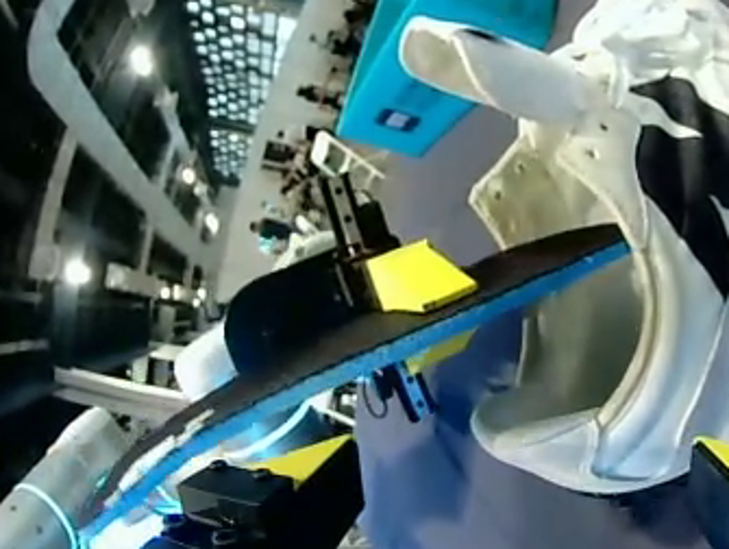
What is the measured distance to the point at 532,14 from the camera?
1.230 ft

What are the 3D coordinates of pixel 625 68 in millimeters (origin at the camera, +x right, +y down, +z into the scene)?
(102, -89, 154)

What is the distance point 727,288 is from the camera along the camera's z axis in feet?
0.413

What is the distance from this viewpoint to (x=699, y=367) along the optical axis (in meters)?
0.119

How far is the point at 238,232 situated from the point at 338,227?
21.864 feet

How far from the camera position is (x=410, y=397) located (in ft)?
0.799

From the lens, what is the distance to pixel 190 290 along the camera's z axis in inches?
261.24

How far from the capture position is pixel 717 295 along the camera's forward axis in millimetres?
123

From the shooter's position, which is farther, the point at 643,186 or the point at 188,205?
the point at 188,205

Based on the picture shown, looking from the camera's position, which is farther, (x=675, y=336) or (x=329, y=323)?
(x=329, y=323)

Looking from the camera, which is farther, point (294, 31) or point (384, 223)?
point (294, 31)

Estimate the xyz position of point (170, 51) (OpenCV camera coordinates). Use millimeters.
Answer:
(-3381, -3357, 6266)

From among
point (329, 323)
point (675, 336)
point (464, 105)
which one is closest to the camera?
point (675, 336)

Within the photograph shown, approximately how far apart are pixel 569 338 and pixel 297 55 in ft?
23.141

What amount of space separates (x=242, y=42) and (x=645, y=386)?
24.422 feet

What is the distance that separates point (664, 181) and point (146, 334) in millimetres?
7189

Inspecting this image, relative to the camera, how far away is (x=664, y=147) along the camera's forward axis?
0.138m

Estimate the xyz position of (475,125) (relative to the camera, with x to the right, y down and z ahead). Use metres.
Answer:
(0.125, -0.179, 0.516)

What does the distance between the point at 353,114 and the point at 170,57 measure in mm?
7280

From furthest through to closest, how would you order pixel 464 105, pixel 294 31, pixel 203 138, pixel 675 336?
pixel 203 138 > pixel 294 31 > pixel 464 105 > pixel 675 336

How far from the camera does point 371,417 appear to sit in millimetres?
756

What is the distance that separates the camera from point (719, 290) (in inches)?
4.87

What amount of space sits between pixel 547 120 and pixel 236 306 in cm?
18.0
